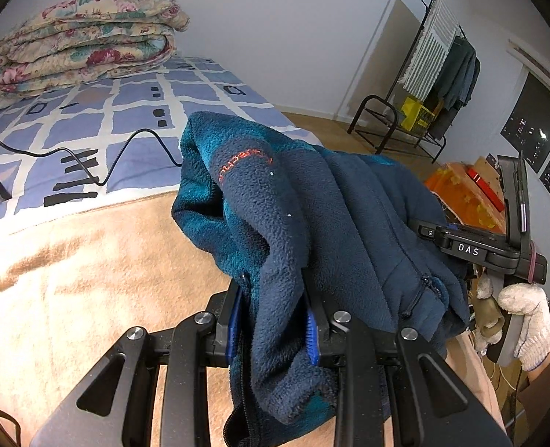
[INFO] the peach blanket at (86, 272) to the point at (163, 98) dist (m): 0.47
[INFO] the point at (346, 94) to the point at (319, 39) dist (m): 0.62
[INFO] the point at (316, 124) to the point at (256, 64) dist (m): 0.64
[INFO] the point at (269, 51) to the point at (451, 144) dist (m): 2.36
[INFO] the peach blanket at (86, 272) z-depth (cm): 14
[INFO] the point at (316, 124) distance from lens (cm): 157
